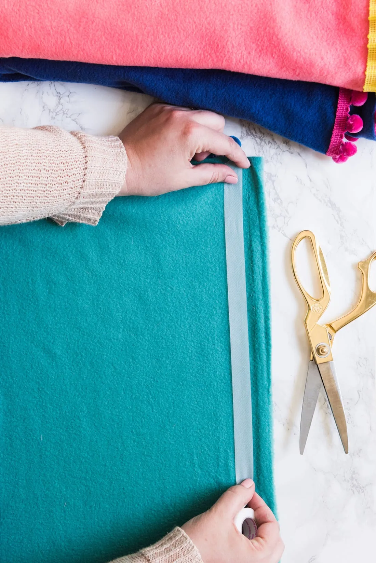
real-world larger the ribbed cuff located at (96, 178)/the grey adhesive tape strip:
grey adhesive tape strip
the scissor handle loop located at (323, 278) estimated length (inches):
4
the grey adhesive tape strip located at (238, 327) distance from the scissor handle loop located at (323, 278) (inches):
4
